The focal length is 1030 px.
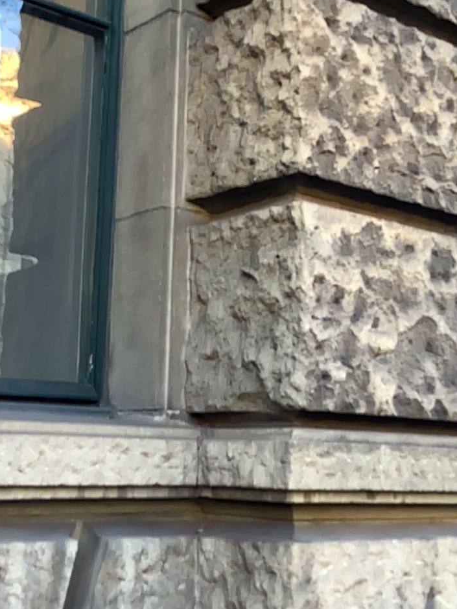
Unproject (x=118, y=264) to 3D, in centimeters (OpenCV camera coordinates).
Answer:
(-27, -10, 254)

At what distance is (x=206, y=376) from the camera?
2.32 meters

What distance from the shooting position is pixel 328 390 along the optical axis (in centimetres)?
222

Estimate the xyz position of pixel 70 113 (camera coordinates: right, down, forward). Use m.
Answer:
(-0.53, -0.63, 3.38)

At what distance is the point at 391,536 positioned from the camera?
2376 mm

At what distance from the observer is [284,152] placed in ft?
7.38

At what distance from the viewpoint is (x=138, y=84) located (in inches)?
101

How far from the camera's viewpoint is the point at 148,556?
2153 mm

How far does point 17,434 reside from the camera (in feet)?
6.63

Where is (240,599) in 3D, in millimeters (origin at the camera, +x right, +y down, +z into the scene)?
(24, 604, 2143)

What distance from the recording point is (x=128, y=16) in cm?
263

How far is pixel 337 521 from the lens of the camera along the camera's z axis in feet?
7.62
